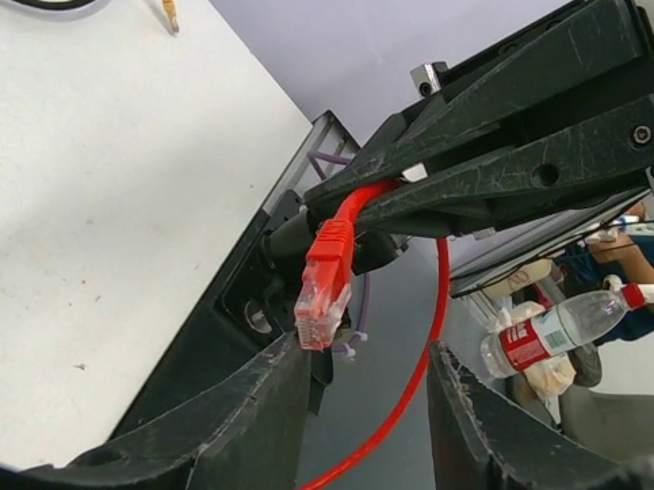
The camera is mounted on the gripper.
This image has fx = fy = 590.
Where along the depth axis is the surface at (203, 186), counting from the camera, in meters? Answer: It's 0.53 m away.
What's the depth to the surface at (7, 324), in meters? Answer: About 0.34 m.
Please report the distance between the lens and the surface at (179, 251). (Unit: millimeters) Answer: Depth: 471 mm.
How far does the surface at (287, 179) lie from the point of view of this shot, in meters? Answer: Approximately 0.64 m.
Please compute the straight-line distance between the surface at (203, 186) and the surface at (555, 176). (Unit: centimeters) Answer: Around 38 cm.
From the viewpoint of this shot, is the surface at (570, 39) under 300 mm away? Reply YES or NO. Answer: YES
